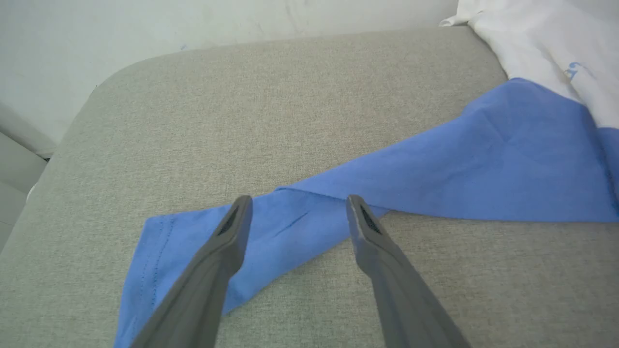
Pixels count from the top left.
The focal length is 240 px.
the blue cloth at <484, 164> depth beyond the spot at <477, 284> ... 1.1 in.
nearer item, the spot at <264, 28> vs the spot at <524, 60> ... The spot at <524, 60>.
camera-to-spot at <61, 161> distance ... 9.4 in.
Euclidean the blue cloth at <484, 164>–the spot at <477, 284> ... 3.1 in.
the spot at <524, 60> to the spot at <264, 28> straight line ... 15.7 in.
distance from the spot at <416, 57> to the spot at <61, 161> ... 15.4 in.
